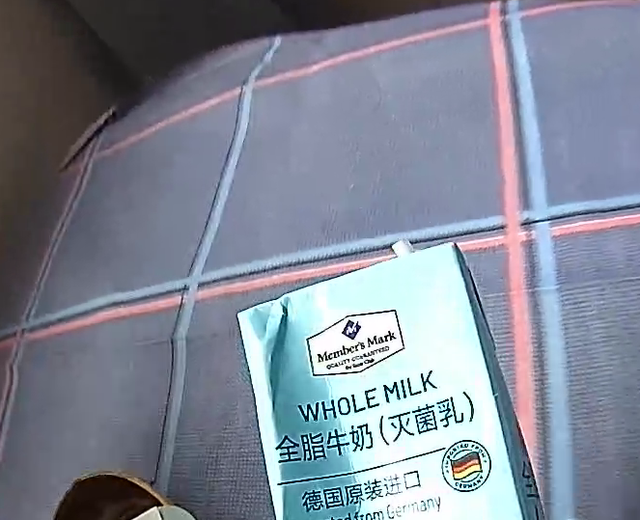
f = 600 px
The point at (18, 380) is less than 16 centimetres from camera, true? Reply YES or NO.

NO

Say whether the point at (98, 125) is located less than 20 centimetres from the camera that shot this. Reply YES or NO.

NO

Tell me the distance from the viewpoint to the point at (203, 250). Reply in plain English.

Its depth is about 32.5 centimetres.

Depth reading at the point at (157, 201)? Reply in plain English.

37.8 centimetres from the camera.

